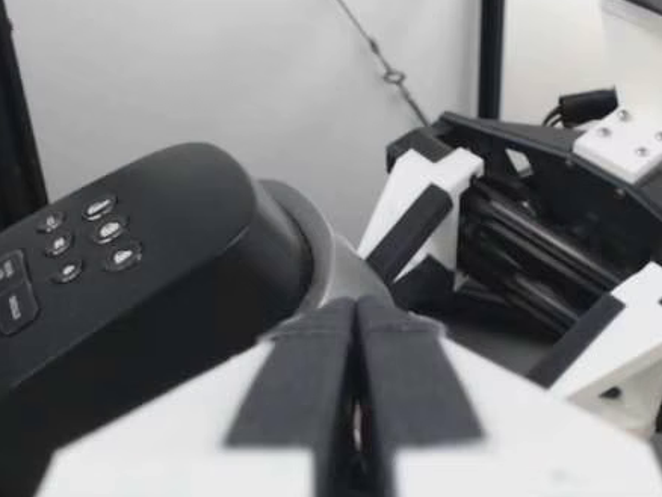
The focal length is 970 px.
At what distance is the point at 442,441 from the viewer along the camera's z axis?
0.07 m

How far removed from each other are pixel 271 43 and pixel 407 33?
0.16 m

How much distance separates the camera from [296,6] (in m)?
0.62

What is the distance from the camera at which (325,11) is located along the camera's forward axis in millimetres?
648

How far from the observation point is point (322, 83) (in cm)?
66.3

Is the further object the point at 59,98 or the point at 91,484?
the point at 59,98

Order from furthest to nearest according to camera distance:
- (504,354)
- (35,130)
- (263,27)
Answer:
(504,354), (263,27), (35,130)

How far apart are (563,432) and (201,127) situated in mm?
520

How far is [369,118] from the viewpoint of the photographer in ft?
2.37

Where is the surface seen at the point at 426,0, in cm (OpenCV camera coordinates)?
(7.4, -19.2, 75.0)

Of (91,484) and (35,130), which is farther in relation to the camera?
(35,130)

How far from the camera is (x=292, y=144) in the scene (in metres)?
0.65

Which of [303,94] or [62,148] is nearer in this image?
[62,148]

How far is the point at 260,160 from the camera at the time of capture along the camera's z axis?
629 mm

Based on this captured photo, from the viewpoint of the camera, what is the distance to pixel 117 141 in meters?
0.52

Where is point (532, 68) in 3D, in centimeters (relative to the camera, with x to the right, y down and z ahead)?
(18.3, -16.3, 87.5)

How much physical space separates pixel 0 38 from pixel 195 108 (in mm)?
149

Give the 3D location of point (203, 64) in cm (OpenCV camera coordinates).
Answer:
(-7.4, -10.7, 56.4)

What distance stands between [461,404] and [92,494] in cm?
3.0

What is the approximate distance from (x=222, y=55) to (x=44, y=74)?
13.0cm

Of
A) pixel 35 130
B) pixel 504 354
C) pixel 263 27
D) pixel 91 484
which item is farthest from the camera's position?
pixel 504 354

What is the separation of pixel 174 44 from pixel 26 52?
3.95 inches

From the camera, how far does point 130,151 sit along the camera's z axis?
1.752 feet
